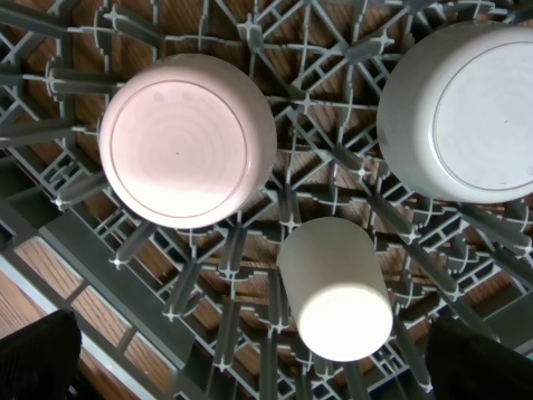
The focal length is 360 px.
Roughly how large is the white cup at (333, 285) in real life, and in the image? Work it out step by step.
Physical size ~ 10.2 cm
Edge pixels: (315, 219), (355, 359)
Apparent size = sqrt((355 - 315)**2 + (359 - 219)**2) = 146 px
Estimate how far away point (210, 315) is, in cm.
34.8
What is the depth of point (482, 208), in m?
0.299
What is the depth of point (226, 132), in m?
0.206
